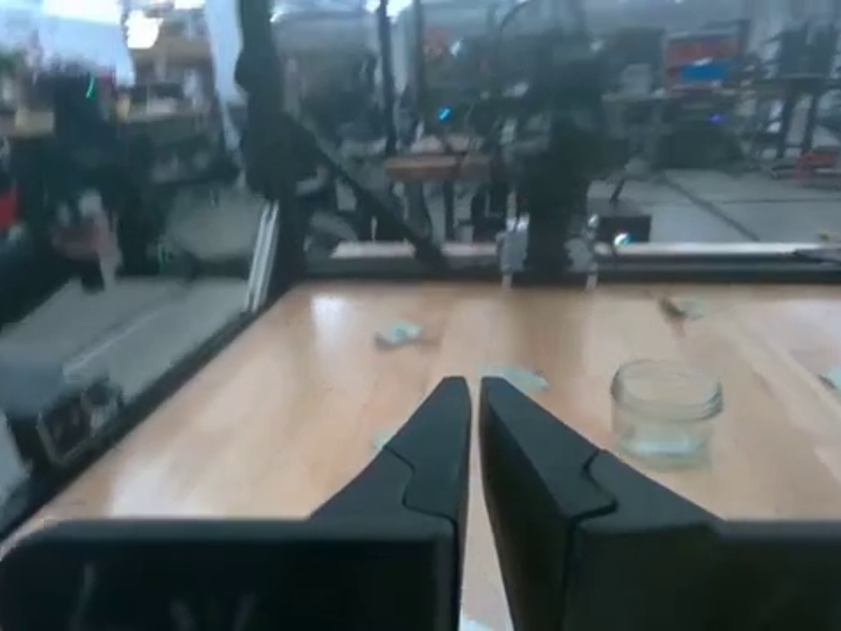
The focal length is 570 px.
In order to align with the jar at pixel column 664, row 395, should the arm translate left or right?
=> Right
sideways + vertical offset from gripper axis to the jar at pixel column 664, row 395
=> Right by 0.162 metres, then down by 0.139 metres
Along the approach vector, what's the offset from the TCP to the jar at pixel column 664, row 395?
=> ~0.260 metres
